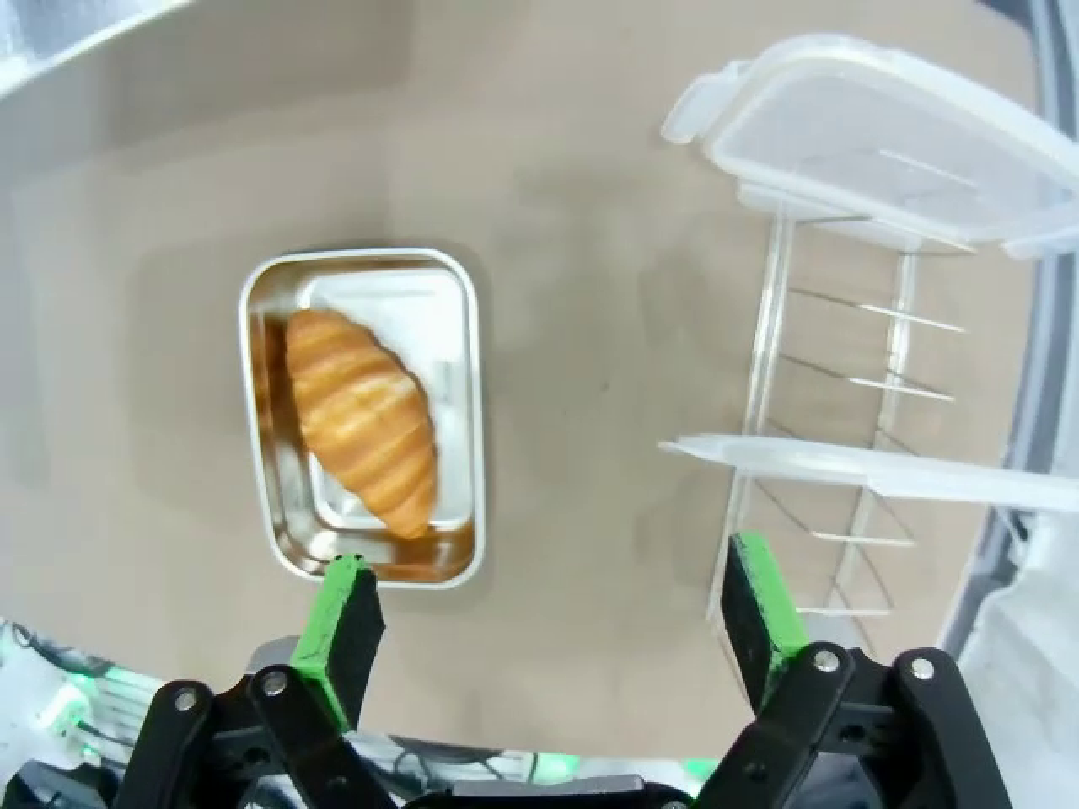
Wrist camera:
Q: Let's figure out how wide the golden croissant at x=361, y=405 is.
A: 7.2 centimeters
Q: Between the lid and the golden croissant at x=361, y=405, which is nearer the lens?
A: The lid
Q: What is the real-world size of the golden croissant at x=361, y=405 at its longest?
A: 12.6 centimeters
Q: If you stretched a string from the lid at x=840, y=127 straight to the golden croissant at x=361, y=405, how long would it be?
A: 27.0 centimeters
